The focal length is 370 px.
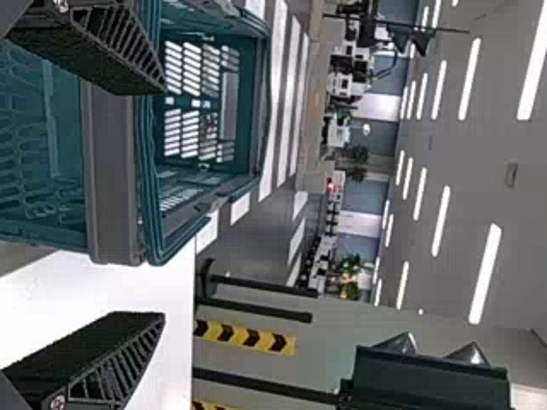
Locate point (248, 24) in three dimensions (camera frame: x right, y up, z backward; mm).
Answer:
(-25, 191, -392)

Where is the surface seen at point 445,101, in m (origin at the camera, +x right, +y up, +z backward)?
(3.500, 2.113, -7.238)

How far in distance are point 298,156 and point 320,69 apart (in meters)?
1.901

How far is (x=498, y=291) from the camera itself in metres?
3.649

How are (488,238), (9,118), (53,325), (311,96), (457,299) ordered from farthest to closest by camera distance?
(311,96), (457,299), (488,238), (53,325), (9,118)

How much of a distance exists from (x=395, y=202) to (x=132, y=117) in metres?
11.456

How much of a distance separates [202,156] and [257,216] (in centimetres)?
383.0

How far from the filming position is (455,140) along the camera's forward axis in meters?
6.088

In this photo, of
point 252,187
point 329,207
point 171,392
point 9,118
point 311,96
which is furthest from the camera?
point 329,207

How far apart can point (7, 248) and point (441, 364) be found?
185.9 centimetres

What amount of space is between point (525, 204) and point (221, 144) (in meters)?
3.759

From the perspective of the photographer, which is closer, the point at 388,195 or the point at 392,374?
the point at 392,374

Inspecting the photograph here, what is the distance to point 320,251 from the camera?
1087.2 centimetres

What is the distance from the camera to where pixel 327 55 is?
24.657 feet

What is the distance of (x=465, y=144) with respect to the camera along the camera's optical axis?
5.479 meters

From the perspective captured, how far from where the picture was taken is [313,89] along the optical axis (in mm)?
6886

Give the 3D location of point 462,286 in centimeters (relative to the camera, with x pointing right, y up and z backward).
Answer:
(252.2, -108.7, -473.6)

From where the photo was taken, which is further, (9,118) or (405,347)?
(405,347)

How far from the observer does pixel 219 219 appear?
10.255ft

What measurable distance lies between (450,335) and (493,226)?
5.767ft

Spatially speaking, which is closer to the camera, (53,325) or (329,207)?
(53,325)

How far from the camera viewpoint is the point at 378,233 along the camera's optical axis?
459.94 inches

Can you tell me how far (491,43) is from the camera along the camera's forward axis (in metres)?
4.942
